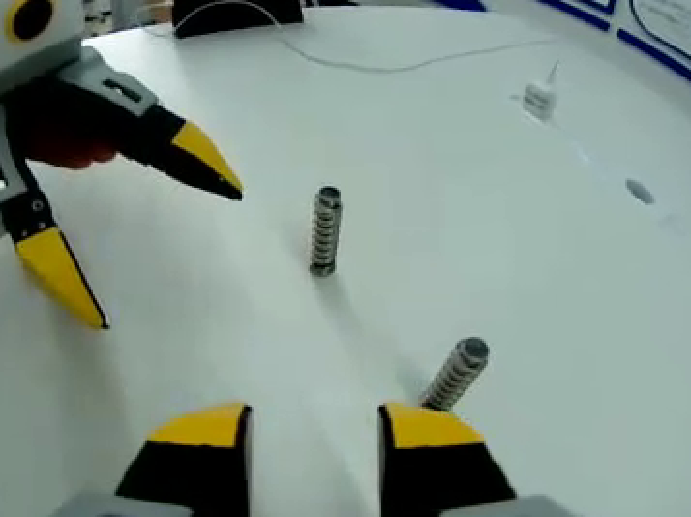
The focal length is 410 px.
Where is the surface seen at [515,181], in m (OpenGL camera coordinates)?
(0.155, 0.067, -0.343)

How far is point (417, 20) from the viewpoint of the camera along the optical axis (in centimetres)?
72.4

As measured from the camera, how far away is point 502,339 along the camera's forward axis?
22.6 cm

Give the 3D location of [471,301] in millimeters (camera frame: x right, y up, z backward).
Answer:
(78, -27, -244)

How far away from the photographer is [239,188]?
0.673ft

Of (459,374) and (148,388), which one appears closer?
(459,374)

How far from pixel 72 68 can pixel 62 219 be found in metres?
0.133

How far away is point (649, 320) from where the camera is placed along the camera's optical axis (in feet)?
0.796

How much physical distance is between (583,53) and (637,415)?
949mm

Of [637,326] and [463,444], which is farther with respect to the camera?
[637,326]

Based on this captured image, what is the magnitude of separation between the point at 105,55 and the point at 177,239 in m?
0.464

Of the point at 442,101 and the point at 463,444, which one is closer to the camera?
the point at 463,444

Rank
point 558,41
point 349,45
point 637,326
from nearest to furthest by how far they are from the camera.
point 637,326, point 349,45, point 558,41

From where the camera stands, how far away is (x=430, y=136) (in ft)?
1.239

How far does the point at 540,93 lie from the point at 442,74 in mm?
145

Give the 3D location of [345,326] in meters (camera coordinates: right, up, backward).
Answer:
(0.000, -0.038, -0.224)

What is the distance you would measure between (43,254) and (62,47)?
10.0 cm

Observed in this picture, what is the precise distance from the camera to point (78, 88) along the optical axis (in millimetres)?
162

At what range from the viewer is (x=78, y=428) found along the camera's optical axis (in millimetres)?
158

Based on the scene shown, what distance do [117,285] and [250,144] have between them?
0.579ft

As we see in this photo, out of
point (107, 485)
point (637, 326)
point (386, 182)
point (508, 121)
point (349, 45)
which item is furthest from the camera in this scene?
point (349, 45)

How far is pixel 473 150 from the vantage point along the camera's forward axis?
0.370 m

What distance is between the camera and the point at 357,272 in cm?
25.1
